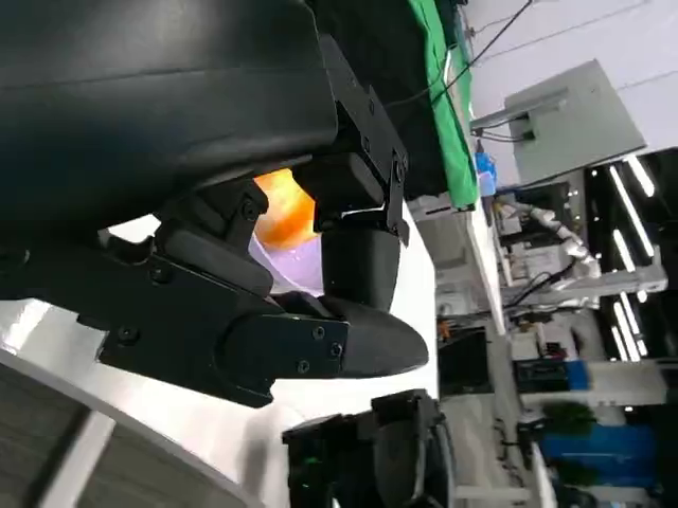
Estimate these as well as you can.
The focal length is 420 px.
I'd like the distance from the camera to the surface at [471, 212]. 1.1 m
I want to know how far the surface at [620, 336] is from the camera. 4.2 m
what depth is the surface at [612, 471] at 4.1 m
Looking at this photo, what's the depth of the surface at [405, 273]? 0.7 m
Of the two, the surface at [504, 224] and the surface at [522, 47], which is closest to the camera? The surface at [522, 47]
